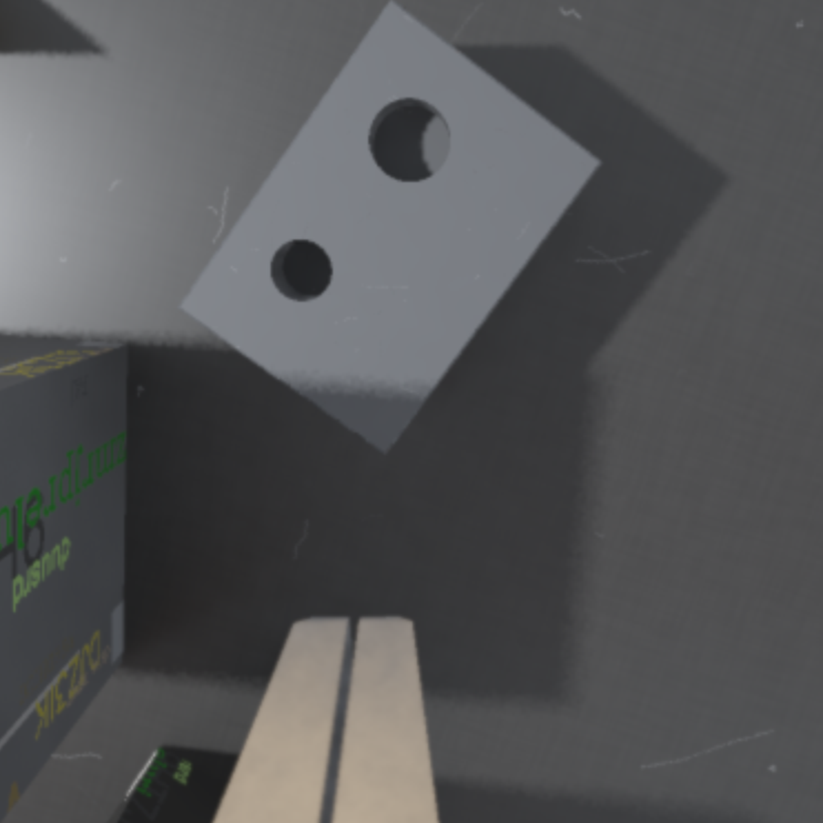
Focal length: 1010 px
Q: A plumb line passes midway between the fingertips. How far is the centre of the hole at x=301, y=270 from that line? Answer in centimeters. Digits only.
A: 3.5
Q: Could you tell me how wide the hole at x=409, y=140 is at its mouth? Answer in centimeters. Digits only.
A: 1.5
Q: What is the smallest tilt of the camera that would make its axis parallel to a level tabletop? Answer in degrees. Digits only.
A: 79
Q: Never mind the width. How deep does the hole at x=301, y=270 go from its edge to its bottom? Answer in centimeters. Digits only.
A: 1.5
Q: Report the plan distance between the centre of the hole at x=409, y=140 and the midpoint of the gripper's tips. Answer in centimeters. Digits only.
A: 5.3
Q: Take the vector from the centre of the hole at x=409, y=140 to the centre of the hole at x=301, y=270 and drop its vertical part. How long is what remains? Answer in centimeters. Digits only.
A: 3.1
